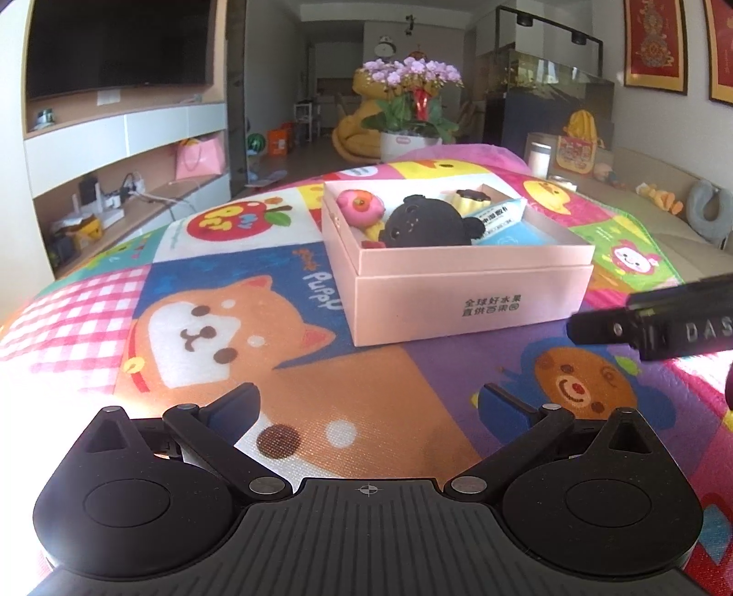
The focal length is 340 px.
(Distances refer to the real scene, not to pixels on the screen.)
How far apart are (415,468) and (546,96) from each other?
2.66m

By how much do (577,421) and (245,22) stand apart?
3016mm

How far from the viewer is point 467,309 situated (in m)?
0.22

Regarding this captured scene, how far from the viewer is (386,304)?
20.8cm

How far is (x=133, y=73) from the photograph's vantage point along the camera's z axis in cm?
104.7

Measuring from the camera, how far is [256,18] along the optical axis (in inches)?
102.08

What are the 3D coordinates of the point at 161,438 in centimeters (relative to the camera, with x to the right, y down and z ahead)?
(-6.0, 3.9, 8.1)

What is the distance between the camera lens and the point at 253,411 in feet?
0.41

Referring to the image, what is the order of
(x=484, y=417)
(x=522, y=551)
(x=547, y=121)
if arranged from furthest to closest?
(x=547, y=121)
(x=484, y=417)
(x=522, y=551)

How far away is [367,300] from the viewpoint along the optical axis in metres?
0.20

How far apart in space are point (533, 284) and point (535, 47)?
401.6 cm

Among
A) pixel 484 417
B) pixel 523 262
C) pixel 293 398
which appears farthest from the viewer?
pixel 523 262

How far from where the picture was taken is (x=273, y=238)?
14.60 inches

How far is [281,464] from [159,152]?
2.21 m

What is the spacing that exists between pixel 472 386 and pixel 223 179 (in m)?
2.35

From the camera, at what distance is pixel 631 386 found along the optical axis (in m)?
0.19

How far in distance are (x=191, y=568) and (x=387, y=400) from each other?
157 mm

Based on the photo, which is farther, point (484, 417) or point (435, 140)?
point (435, 140)

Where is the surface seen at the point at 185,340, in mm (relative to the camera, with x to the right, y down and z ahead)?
(-131, 27, 221)

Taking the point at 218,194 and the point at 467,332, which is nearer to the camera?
the point at 467,332

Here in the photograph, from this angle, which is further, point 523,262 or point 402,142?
point 402,142

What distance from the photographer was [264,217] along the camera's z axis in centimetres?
41.5

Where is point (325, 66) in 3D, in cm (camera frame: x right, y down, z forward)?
(-72.7, -411.6, 493.1)
